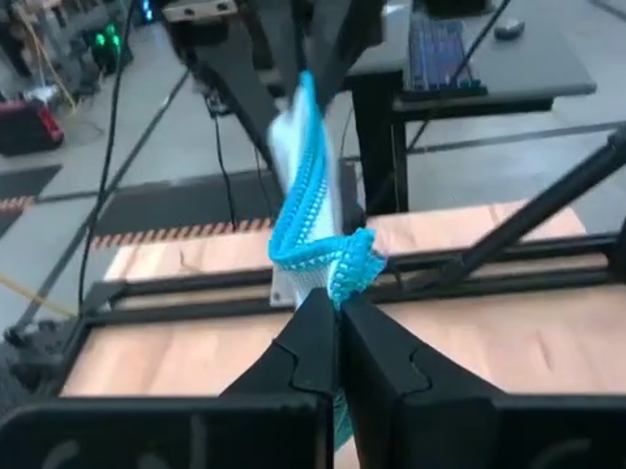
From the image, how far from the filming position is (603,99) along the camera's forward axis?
7.533ft

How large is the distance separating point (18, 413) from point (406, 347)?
0.057 meters

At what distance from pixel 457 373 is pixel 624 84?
298.1 cm

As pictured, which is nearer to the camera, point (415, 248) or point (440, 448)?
point (440, 448)

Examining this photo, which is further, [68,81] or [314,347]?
[68,81]

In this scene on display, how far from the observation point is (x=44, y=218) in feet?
8.384

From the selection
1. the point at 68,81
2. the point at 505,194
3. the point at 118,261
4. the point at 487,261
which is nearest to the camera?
the point at 487,261

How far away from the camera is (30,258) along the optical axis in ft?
7.434

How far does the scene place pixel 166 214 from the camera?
7.690 feet

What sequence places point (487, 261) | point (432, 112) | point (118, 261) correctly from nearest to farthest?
1. point (487, 261)
2. point (118, 261)
3. point (432, 112)

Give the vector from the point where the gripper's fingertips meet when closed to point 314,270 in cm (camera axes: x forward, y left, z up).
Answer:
(0.5, 0.5, 1.0)

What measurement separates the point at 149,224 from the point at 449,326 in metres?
2.078

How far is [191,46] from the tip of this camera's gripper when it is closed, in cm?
21.4

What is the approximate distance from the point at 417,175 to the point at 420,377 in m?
2.103

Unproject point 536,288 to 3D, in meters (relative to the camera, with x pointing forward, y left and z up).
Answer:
(0.529, -0.276, -0.067)

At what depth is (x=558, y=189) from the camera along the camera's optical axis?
1.466ft

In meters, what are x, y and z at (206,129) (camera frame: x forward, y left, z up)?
(3.074, 0.780, 0.769)

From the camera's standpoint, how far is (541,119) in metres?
2.264

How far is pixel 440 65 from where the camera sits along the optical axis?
922 millimetres

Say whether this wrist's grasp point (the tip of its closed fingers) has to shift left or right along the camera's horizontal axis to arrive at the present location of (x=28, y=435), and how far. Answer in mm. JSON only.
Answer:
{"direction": "left", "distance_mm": 30}

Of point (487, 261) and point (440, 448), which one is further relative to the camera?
point (487, 261)

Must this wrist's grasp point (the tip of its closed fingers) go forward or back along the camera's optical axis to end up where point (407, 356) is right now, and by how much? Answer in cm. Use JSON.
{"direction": "back", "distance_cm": 3.9}

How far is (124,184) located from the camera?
2.693 metres

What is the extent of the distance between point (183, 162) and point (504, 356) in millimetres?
2597

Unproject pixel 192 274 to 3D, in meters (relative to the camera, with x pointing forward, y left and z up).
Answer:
(0.654, 0.189, -0.062)

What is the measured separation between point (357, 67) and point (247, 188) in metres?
1.628

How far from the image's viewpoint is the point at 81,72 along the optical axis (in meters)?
3.788
